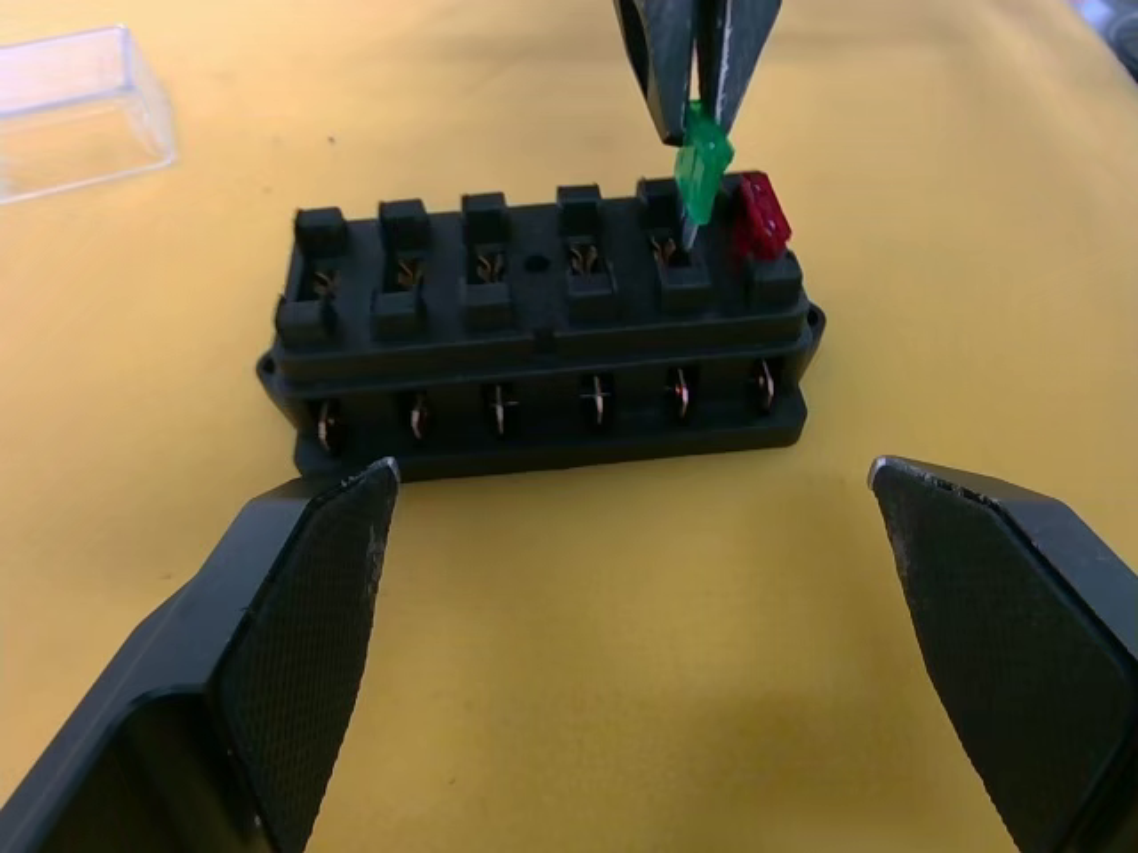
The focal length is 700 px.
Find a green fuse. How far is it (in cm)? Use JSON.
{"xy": [705, 155], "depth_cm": 10.6}
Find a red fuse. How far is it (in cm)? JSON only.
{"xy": [760, 231], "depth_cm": 11.2}
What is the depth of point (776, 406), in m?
0.12
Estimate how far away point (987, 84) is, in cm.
19.7
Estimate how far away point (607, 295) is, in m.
0.11
